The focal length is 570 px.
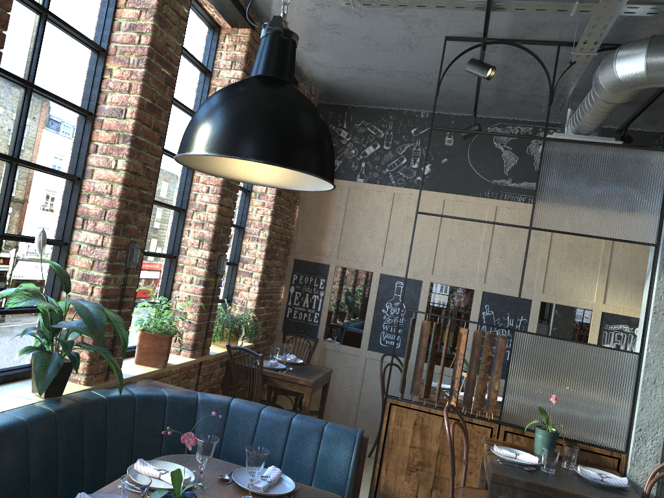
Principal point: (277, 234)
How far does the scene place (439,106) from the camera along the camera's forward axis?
548 cm

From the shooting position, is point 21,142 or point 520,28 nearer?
point 21,142

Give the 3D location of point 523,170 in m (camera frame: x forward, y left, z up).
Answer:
(5.39, -2.32, 0.60)

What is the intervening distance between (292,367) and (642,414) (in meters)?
2.50

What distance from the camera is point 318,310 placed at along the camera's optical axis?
5817 mm

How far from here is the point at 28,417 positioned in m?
2.26

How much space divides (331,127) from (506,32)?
2.44 m

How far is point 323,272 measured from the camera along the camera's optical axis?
584 cm

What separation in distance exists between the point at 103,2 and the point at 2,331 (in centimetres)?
172

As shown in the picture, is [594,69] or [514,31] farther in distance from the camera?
[594,69]

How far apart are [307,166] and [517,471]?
2300mm

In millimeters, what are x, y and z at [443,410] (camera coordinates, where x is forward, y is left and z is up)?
(3362, -980, -1035)

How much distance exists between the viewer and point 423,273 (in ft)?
18.2

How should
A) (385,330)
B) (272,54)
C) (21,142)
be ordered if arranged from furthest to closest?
(385,330) > (21,142) > (272,54)

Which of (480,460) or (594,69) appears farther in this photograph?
(594,69)

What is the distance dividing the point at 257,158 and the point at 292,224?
14.1ft

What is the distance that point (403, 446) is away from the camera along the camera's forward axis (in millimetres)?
3779

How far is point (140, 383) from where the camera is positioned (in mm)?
3208

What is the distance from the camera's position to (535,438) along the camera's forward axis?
136 inches

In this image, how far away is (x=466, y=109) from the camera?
545cm

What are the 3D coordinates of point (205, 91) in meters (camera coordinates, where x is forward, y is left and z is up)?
(4.15, 0.53, 1.04)

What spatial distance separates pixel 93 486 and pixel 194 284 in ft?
5.52

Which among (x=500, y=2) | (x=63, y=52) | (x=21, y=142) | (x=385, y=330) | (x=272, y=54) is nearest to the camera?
(x=272, y=54)
